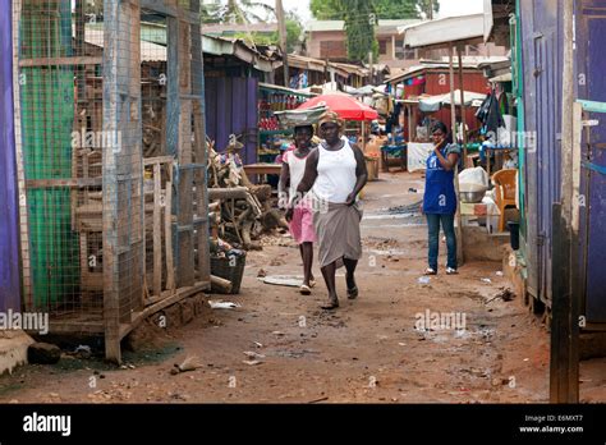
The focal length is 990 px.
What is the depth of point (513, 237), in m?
10.844
